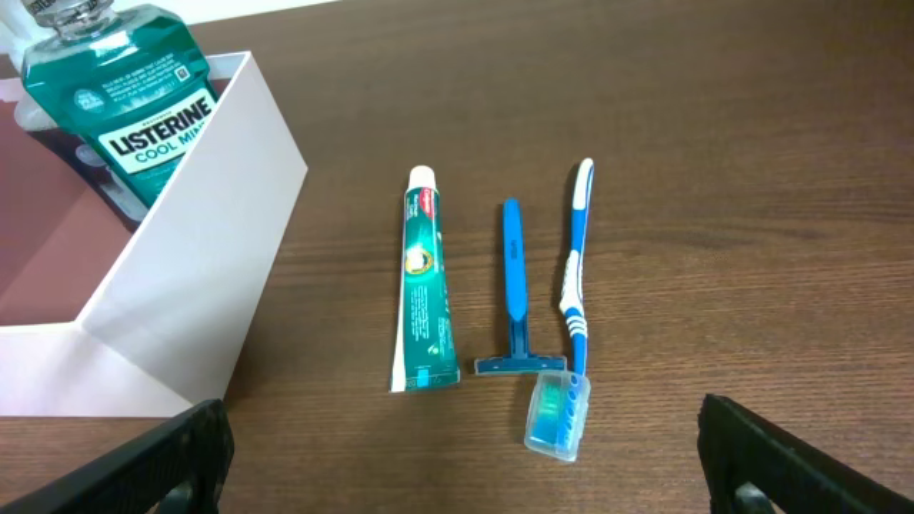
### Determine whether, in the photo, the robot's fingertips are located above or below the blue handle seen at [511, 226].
Below

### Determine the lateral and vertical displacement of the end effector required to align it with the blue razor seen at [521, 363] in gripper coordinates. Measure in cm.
right: 3.3 and down: 6.9

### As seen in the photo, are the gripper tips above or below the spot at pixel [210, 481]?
Above

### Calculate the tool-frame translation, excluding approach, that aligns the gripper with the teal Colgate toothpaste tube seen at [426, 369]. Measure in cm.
left: 1.3 and down: 7.1

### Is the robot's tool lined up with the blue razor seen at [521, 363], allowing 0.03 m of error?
No

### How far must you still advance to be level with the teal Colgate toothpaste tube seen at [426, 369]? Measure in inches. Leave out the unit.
4.3

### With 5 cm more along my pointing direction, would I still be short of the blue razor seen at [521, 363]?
Yes

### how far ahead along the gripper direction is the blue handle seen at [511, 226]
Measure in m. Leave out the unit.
0.182

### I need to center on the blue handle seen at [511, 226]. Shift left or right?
right

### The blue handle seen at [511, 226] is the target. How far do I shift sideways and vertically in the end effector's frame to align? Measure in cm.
right: 3.3 and down: 2.6

